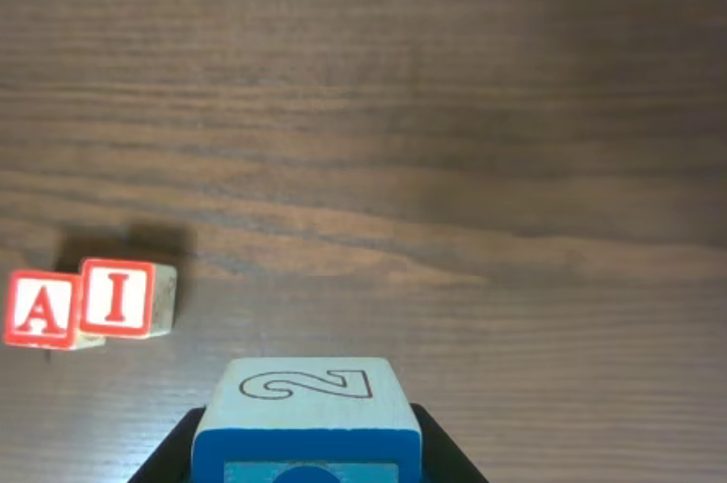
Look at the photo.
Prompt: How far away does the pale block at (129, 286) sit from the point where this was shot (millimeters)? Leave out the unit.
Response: 209

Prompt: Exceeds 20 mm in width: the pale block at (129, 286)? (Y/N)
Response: Y

